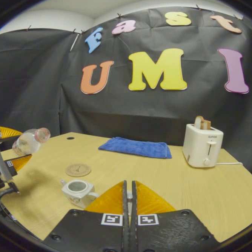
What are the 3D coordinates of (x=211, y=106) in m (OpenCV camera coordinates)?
(0.424, -0.115, 0.477)

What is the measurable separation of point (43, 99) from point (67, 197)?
1.118 m

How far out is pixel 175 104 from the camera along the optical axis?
1.944 ft

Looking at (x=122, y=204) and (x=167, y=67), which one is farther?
(x=167, y=67)

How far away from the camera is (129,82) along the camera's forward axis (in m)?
0.737

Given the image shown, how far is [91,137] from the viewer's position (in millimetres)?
830

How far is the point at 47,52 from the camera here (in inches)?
34.59

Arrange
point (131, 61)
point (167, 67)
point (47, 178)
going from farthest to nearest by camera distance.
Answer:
1. point (131, 61)
2. point (167, 67)
3. point (47, 178)

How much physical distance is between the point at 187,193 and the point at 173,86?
1.879 ft

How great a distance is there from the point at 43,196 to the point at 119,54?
3.329ft

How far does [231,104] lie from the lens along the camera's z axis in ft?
1.346

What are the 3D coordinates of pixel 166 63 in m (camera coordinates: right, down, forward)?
(0.228, -0.413, 0.579)

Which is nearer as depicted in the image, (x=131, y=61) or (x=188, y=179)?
(x=188, y=179)

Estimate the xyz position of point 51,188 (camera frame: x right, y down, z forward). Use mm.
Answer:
(-215, 199, 249)

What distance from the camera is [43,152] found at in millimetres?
499

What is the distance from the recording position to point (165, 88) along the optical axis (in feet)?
1.996

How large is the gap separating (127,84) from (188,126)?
487mm

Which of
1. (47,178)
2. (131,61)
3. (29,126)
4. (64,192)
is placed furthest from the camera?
(29,126)

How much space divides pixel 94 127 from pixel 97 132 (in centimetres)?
5.3

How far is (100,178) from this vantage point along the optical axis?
0.342m

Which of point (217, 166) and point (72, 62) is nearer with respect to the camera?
point (217, 166)

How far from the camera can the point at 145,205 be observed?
0.081 metres

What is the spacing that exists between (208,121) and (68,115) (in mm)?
1082
